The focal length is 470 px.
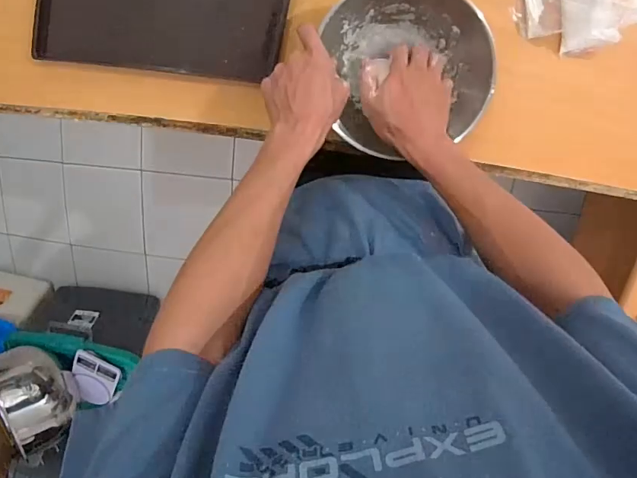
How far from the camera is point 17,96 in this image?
582 mm

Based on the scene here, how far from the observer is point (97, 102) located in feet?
1.950

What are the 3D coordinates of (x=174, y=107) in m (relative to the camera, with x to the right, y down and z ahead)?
(-0.200, -0.174, 0.600)

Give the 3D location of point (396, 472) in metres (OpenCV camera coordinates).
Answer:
(0.036, 0.118, 0.213)

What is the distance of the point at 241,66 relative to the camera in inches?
22.42

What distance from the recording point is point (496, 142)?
635 millimetres

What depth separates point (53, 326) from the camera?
1226 millimetres

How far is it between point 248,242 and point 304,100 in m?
0.169

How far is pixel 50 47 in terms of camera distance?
1.830 ft

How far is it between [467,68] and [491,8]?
108 millimetres

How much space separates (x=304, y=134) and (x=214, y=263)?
0.165 meters

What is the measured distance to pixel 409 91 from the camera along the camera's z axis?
1.651 feet

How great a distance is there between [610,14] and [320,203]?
46.9 centimetres

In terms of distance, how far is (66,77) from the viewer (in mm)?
573

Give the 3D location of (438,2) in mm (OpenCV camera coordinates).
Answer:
(144, -293, 513)

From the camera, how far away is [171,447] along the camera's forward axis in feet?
0.839
